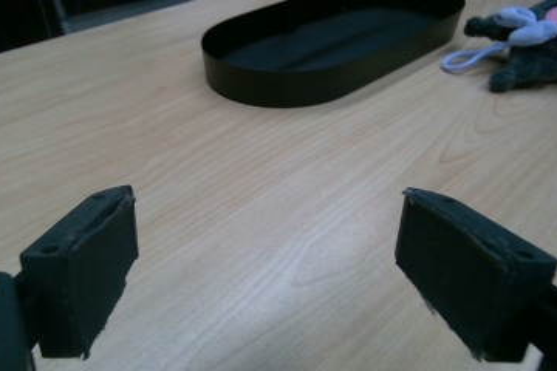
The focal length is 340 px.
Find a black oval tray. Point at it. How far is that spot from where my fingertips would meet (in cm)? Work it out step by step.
Where the fingertips would meet: pixel (263, 208), depth: about 11.4 cm
Black oval tray: pixel (297, 51), depth: about 34.2 cm
Ahead = object depth - fingertip depth = 34.2 - 11.4 = 22.8 cm
Right of the fingertips: about 5.4 cm
Down from the fingertips: about -14.4 cm
Distance = sqrt(ahead^2 + right^2 + down^2) = sqrt(22.8^2 + 5.4^2 + (-14.4)^2) = 27.5 cm
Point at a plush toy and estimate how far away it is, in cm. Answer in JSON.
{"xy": [523, 28], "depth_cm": 25.3}
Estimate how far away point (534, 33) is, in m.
0.248
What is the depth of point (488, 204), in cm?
17.9
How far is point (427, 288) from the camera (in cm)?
8.3
